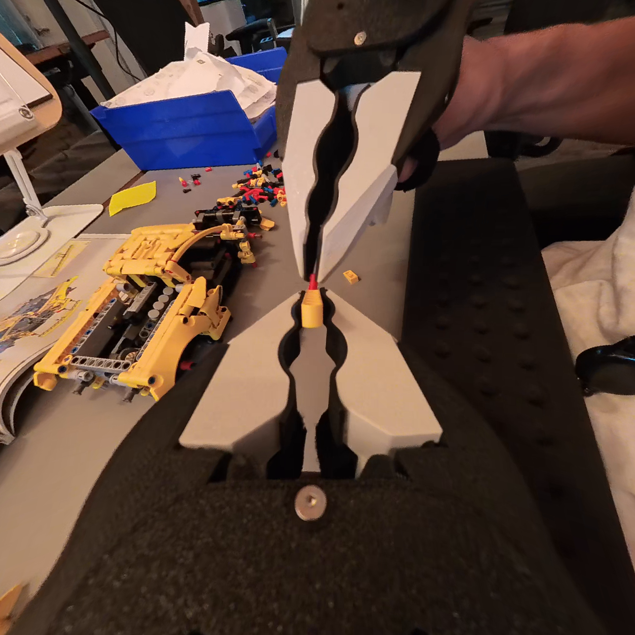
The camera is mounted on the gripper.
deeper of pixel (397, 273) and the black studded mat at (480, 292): pixel (397, 273)
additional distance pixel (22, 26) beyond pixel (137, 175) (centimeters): 218.7
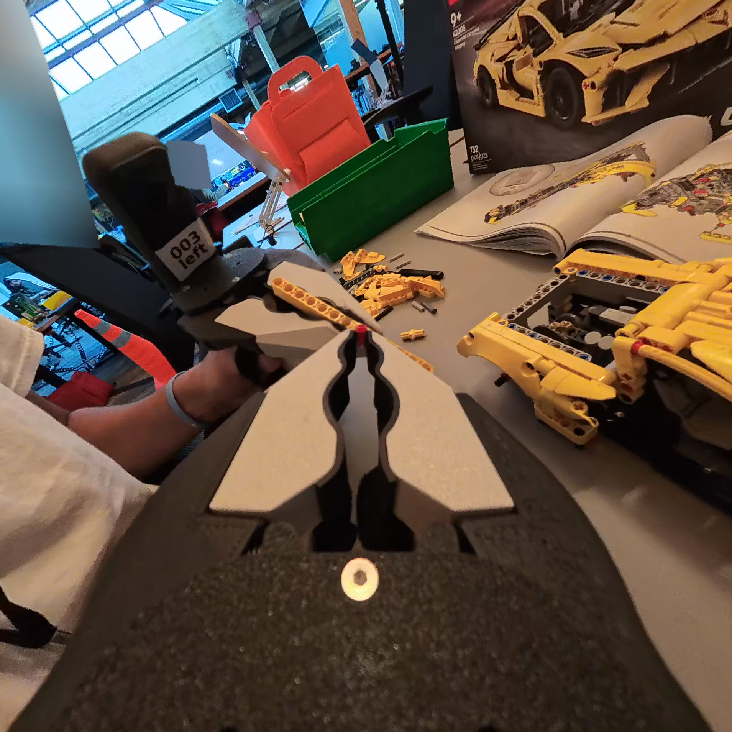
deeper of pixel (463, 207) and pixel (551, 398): pixel (463, 207)
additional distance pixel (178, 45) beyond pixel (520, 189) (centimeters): 451.1
